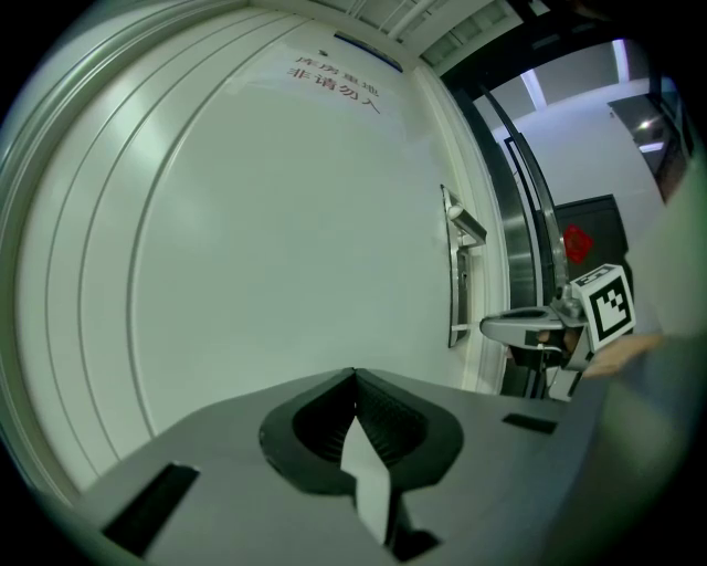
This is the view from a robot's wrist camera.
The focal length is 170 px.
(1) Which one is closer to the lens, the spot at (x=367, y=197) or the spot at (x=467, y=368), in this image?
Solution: The spot at (x=367, y=197) is closest.
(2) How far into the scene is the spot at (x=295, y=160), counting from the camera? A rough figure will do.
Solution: 166 mm or so.
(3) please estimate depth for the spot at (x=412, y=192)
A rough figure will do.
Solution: That's 261 mm.
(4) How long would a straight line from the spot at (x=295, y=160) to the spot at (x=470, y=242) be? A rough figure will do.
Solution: roughly 326 mm
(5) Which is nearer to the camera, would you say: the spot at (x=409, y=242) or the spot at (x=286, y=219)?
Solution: The spot at (x=286, y=219).
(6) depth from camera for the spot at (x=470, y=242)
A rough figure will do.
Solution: 285 mm.
